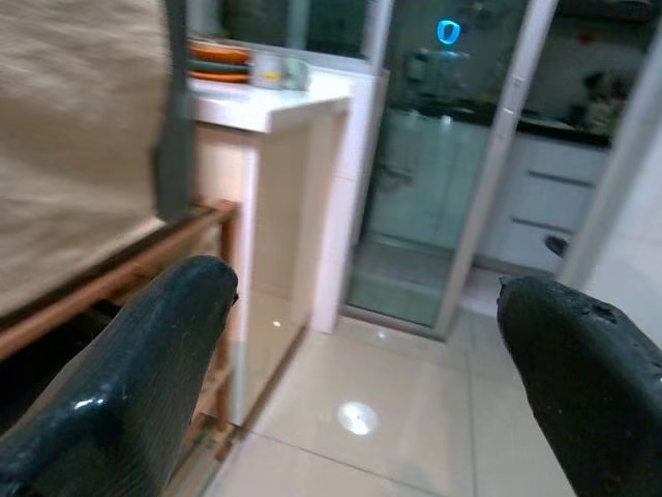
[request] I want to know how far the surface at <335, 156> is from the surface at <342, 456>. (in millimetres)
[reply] 745 millimetres
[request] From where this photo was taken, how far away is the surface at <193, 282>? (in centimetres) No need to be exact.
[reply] 8 centimetres
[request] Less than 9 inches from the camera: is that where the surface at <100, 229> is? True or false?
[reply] False
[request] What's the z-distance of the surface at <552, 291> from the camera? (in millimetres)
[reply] 82 millimetres
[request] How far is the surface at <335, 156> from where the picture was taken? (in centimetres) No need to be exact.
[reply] 114 centimetres
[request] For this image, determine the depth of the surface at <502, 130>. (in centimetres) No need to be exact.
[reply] 117 centimetres
